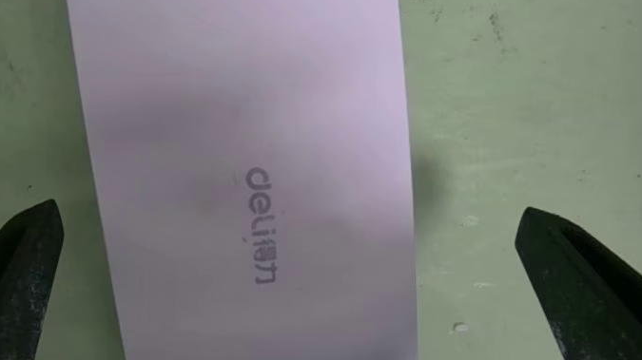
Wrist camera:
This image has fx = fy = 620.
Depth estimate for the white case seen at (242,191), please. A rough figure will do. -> 11 centimetres.
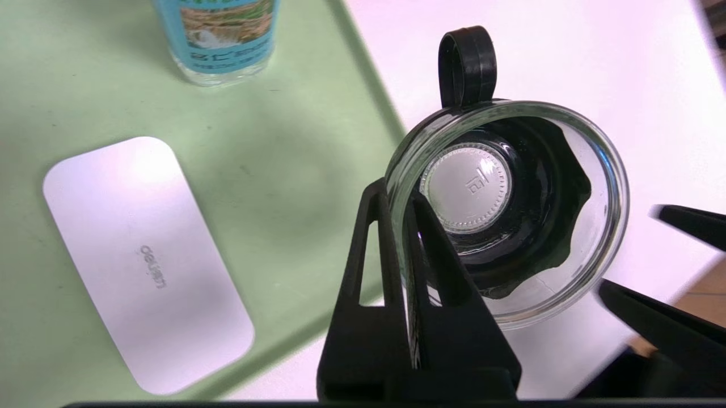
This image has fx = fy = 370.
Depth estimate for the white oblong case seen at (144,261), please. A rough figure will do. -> 18 centimetres.
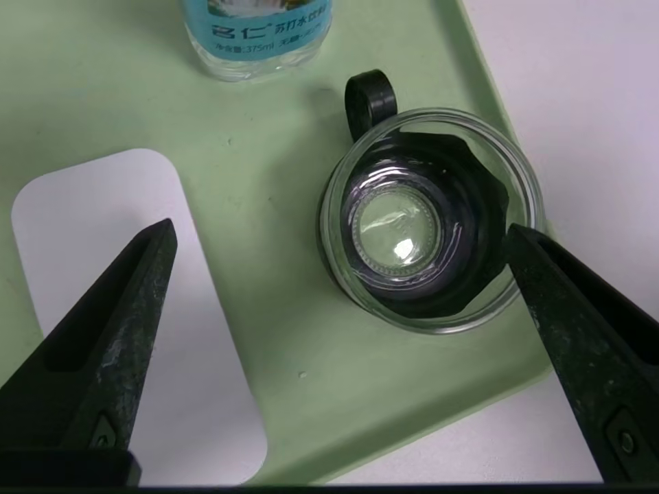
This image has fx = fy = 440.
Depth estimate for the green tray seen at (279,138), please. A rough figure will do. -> 19 centimetres.
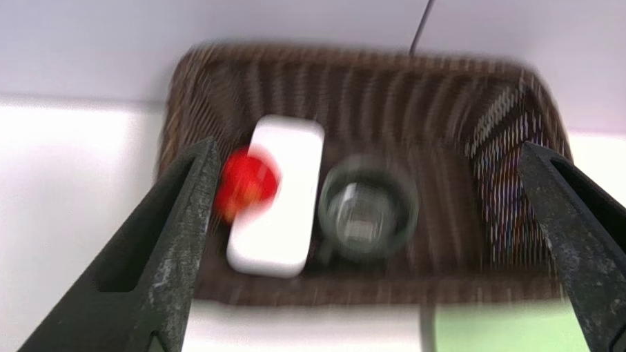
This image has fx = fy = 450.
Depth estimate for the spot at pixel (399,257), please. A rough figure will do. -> 38 centimetres.
